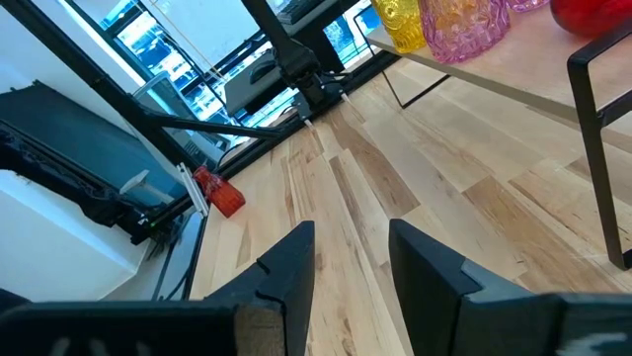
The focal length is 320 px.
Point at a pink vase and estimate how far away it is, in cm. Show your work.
Pixel: (466, 24)
Endpoints: (424, 31), (506, 31)
Size in the image = 506 − 424 = 82 px
Actual size ≈ 6.7 cm
Depth = focal length × actual size / size in the image = 320 × 6.7 / 82 = 26.1 cm
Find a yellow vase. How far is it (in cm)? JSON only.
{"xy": [407, 24], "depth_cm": 34.4}
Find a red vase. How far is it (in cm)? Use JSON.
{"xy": [587, 18], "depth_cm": 19.6}
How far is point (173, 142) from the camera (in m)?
0.77
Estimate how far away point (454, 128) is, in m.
0.46
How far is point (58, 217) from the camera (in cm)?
270.6
